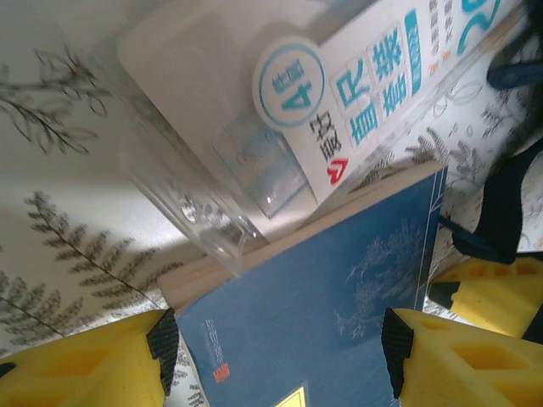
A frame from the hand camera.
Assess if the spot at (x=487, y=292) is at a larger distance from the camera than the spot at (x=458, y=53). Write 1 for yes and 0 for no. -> 1
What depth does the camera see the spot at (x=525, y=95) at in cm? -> ~17.4 cm
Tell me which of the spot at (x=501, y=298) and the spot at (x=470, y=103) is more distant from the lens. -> The spot at (x=501, y=298)
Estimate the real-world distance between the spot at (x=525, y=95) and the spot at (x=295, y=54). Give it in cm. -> ~15.6 cm
